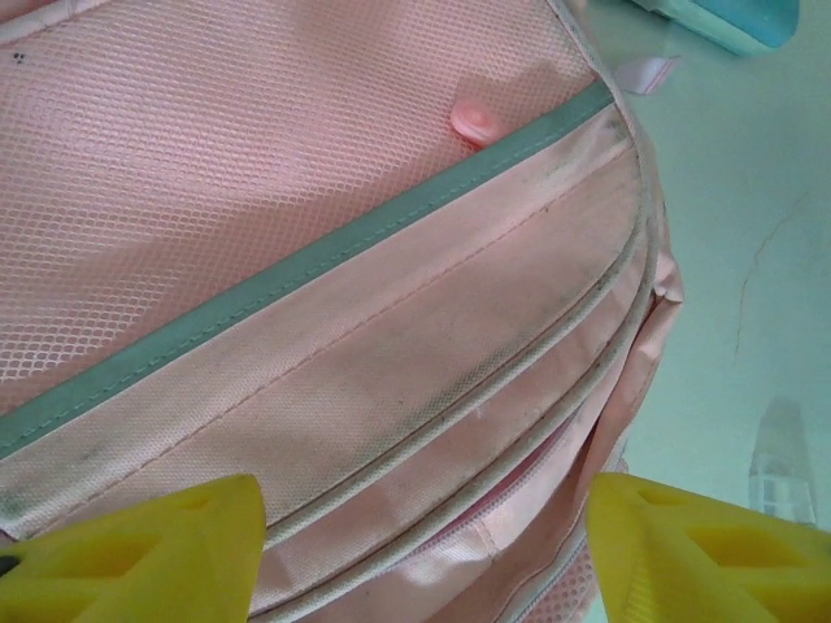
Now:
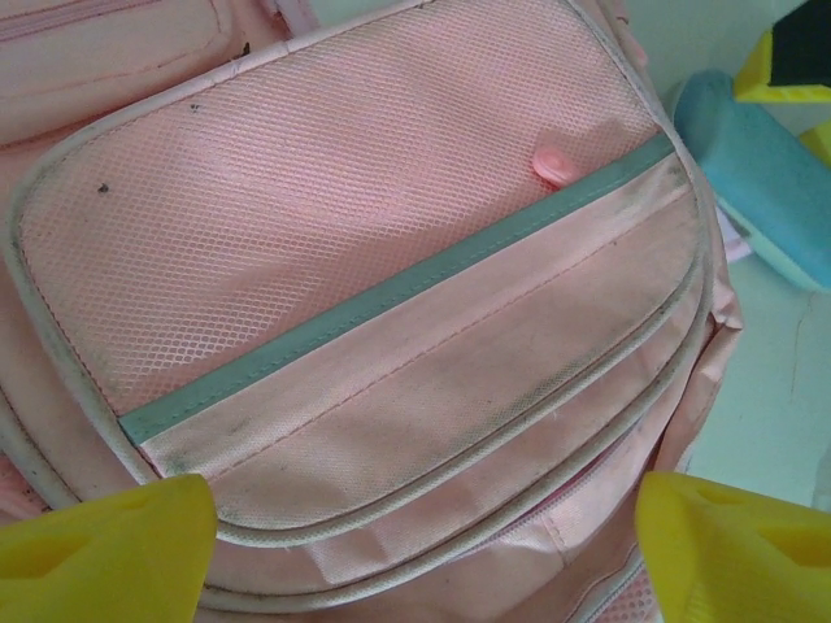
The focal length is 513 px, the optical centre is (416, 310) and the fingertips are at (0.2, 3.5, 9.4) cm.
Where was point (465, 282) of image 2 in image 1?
[370, 263]
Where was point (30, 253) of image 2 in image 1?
out of view
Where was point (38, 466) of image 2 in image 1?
out of view
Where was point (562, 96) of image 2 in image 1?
[485, 39]
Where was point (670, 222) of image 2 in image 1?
[609, 184]
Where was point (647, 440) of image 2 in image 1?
[584, 428]
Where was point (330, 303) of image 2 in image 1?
[207, 294]
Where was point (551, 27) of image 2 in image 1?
out of view
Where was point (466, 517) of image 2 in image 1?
[384, 531]
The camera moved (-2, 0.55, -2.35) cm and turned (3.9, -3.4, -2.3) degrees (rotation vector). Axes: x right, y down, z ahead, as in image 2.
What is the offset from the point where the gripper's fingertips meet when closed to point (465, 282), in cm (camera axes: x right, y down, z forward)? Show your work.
In image 1: (370, 263)
Lens distortion: small
With the camera's turn undone = (370, 263) rotated by (-3.9, 3.4, 2.3) degrees = (402, 297)
Shift in x = 402 - 465 = -63 px
Pixels from centre = 402 - 416 = -14 px
Depth = (focal length * move right - pixels from centre * move ahead) / shift = (513 * (-2) - (-14) * (-2.35)) / (-63) = (-1026 - 32.9) / (-63) = -1058.9 / (-63) = 16.8 cm
Right of the camera = (x - centre x) * depth / focal length = (465 - 416) * 16.8 / 513 = 1.6 cm
Down from the camera = (y - centre y) * depth / focal length = (282 - 310) * 16.8 / 513 = -0.9 cm
Offset = (right, down, depth) - fingertips = (1.6, -0.9, 16.8) - (0.2, 3.5, 9.4) = (1.4, -4.4, 7.4) cm
Between the fingers? no
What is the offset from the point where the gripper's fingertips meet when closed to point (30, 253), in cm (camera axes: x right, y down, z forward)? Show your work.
In image 1: out of view, so can't triangulate
Depth by eye: about 14.1 cm
Right of the camera: about -10.8 cm
Down from the camera: about -1.6 cm
Offset = (right, down, depth) - fingertips = (-10.8, -1.6, 14.1) - (0.2, 3.5, 9.4) = (-11.0, -5.1, 4.7) cm
Between the fingers? no
